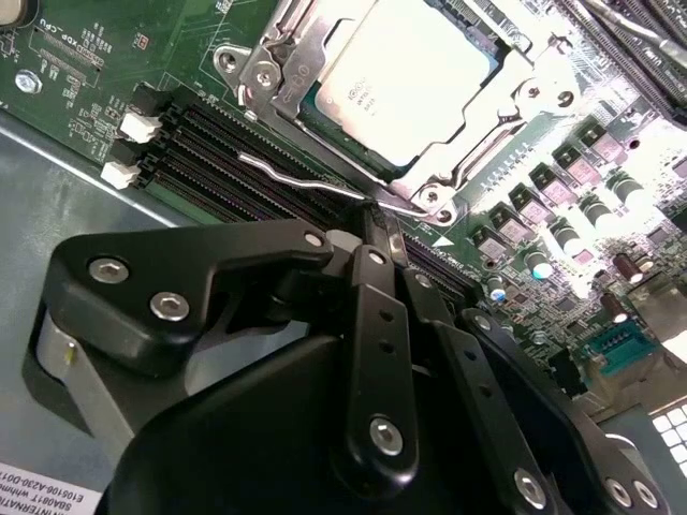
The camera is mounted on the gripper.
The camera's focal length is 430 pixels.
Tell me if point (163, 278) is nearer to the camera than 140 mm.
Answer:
Yes
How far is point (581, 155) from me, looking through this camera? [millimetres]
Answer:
143 mm
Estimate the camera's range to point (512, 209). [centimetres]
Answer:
16.2 cm
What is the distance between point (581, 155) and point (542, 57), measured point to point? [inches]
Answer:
1.4 in
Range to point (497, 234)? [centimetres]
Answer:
16.6 cm
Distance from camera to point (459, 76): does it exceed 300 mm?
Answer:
No
